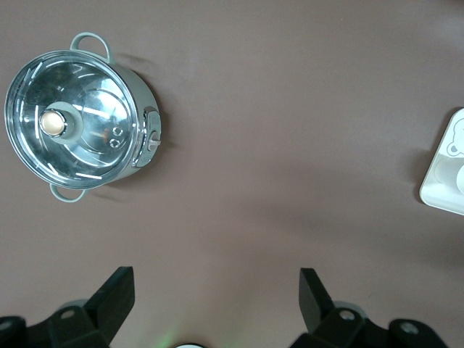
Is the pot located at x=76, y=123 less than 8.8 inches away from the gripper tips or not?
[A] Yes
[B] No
B
